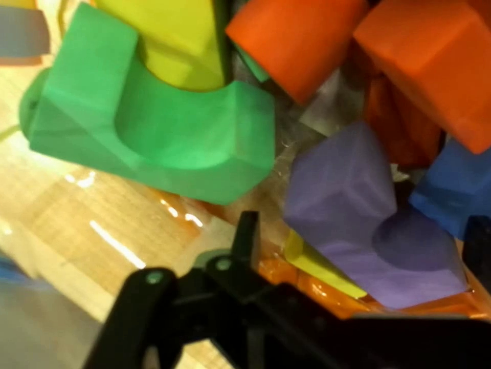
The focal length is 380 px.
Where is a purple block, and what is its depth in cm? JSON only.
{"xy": [386, 245], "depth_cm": 14.5}
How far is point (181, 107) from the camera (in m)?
0.138
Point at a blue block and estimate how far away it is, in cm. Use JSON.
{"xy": [486, 183], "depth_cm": 14.0}
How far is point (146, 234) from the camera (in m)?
0.191
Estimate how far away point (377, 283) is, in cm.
14.9
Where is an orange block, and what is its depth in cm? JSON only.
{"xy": [291, 32], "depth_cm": 11.2}
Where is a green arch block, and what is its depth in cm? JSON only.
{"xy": [184, 141], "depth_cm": 13.3}
